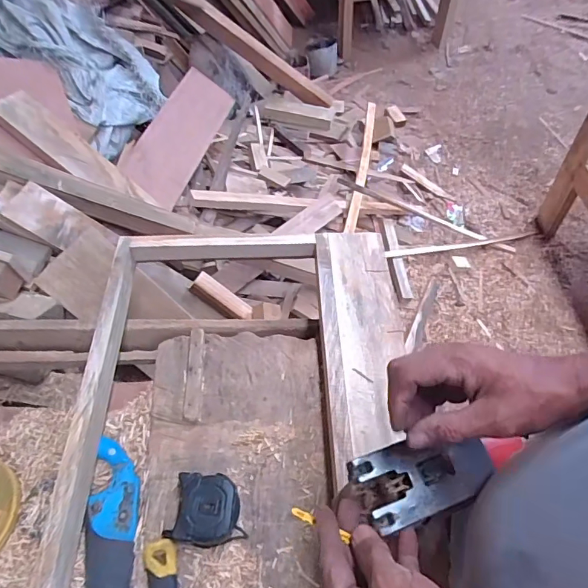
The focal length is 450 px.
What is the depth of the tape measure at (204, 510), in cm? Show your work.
Edge pixels: (162, 535), (247, 535)
Physical size ≈ 11.3 cm
Size in the image = 247 − 162 = 85 px
Distance from the camera = focal length × physical size / size in the image = 450 × 11.3 / 85 = 59.8 cm
